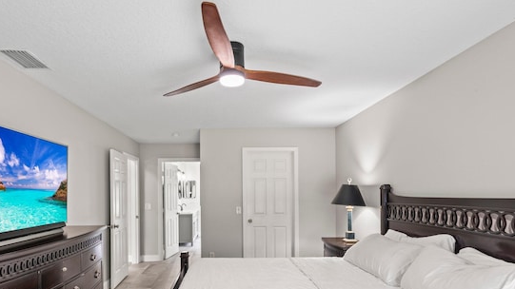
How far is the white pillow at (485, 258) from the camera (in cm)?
186.0
